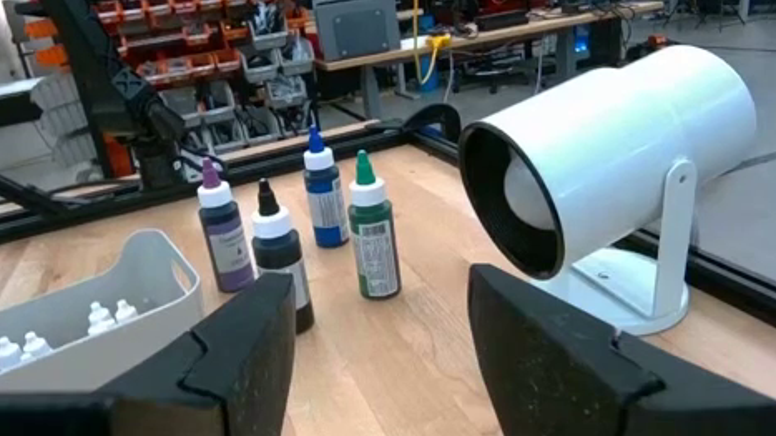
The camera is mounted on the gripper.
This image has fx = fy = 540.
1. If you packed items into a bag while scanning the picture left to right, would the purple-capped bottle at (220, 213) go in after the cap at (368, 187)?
No.
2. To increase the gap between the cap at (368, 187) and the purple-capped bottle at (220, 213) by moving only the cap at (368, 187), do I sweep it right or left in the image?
Right.
